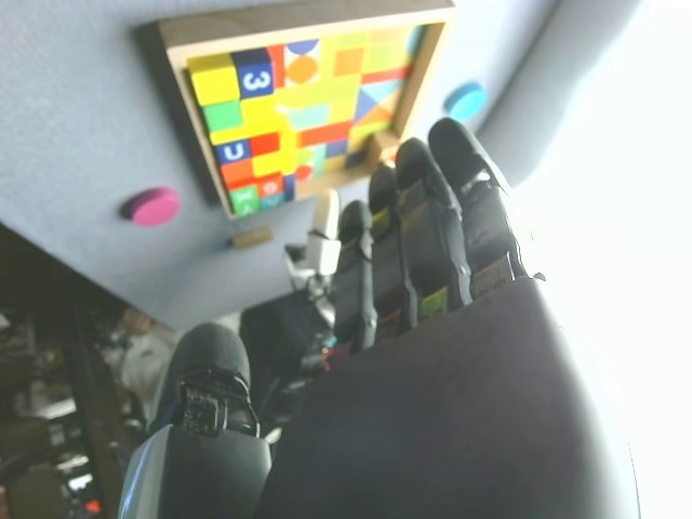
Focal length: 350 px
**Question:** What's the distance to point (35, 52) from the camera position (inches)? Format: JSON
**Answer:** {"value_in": 8.4}

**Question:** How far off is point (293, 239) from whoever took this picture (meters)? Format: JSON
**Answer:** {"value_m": 0.542}

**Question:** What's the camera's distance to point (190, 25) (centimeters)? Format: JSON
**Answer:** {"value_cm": 22.9}

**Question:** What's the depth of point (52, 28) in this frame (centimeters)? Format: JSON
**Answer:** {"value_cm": 20.8}

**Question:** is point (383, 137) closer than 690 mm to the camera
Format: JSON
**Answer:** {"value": true}

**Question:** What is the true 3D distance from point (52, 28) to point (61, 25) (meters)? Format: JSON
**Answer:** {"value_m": 0.005}

